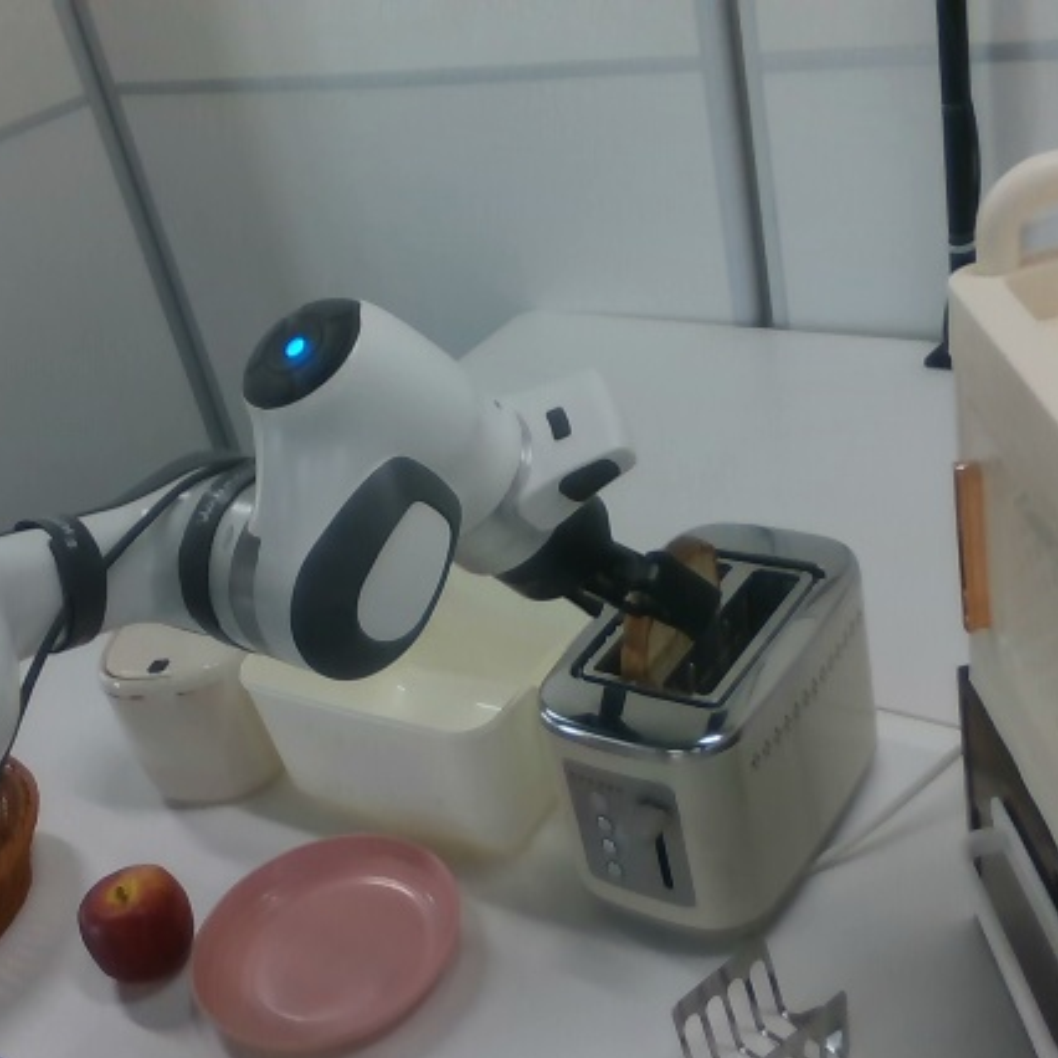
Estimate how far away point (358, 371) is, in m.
0.701
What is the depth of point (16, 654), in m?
0.606
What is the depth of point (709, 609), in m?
0.884
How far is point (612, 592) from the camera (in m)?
0.895
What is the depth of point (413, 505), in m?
0.720
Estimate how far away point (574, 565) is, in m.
0.848
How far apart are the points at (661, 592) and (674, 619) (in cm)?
4.7
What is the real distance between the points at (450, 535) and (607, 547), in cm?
14.8
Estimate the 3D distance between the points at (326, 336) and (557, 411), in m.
0.151
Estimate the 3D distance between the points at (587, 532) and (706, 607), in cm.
9.2
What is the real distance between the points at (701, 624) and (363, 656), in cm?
23.9
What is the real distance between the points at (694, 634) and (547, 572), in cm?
12.6
